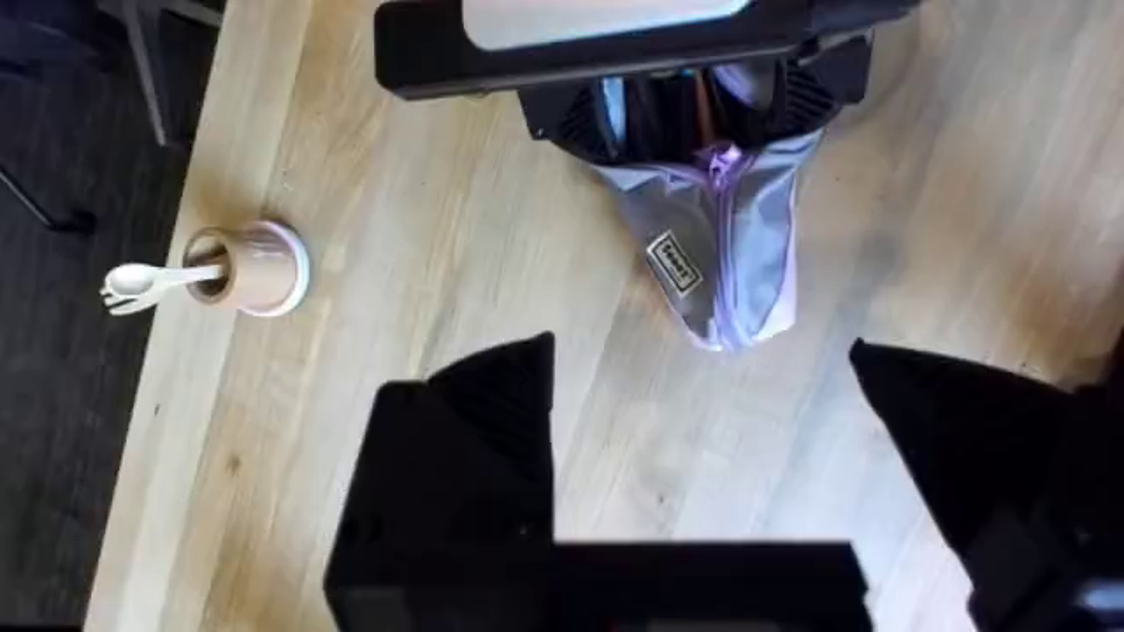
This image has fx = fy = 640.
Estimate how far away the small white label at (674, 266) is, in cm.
39.2
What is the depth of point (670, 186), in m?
0.372
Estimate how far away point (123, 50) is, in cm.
150.2
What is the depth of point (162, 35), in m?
1.462
